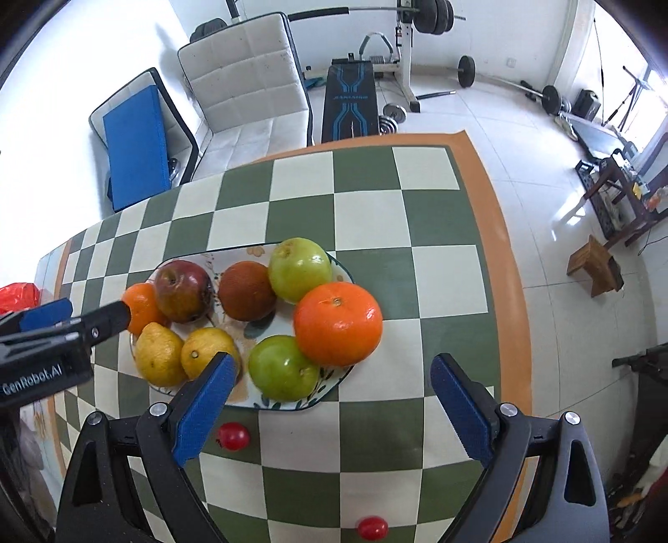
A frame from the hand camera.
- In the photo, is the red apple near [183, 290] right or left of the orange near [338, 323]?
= left
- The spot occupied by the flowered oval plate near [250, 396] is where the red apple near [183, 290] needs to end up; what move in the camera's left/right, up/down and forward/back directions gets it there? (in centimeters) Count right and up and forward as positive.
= (+6.4, -9.8, -0.1)
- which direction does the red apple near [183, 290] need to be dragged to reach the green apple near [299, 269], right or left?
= right
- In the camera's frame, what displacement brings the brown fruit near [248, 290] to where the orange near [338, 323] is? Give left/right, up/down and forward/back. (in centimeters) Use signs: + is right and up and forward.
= (+7.4, -2.1, -4.2)
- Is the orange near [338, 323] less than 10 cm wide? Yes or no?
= Yes
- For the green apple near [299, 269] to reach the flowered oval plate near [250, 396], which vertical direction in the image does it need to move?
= down
